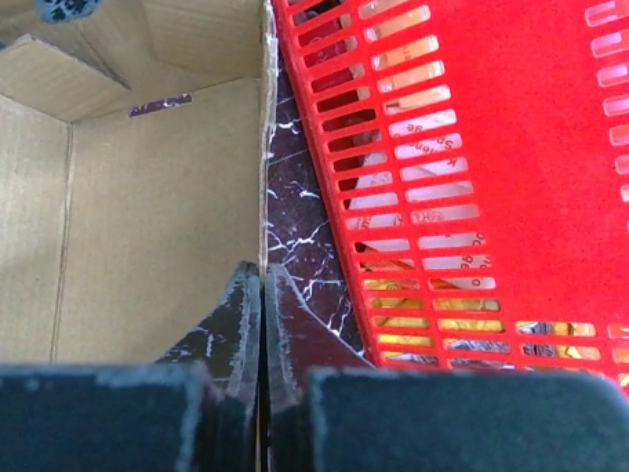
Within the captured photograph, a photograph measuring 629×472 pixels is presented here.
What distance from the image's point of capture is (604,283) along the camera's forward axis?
0.315 meters

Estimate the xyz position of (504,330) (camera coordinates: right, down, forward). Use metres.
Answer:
(0.120, 0.060, 0.359)

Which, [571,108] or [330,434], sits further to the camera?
[571,108]

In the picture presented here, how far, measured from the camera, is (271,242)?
33.9 centimetres

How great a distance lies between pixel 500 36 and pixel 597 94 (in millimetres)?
59

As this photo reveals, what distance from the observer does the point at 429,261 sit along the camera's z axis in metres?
0.370

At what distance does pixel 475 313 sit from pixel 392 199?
0.300 feet

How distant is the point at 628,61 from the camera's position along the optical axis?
27.3 centimetres

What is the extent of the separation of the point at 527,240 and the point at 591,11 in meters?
0.128

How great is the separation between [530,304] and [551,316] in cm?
1.3

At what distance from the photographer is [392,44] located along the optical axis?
0.331 meters

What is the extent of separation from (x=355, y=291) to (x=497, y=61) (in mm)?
189

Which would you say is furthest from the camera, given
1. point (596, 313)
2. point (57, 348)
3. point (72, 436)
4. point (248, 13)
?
point (596, 313)

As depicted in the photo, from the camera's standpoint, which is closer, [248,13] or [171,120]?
[248,13]

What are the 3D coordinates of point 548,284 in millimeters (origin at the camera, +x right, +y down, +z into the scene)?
(138, 29, 332)

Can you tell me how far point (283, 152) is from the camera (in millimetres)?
368

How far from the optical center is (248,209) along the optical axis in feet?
0.591

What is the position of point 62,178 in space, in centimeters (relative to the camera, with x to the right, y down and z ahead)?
(-9.9, -2.2, 20.4)

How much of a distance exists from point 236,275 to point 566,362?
28.2 cm

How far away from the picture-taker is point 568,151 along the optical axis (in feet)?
0.989

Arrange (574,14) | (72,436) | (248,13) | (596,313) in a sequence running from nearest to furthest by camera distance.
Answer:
(72,436) < (248,13) < (574,14) < (596,313)

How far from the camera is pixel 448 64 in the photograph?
0.318m

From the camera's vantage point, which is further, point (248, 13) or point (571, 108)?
point (571, 108)
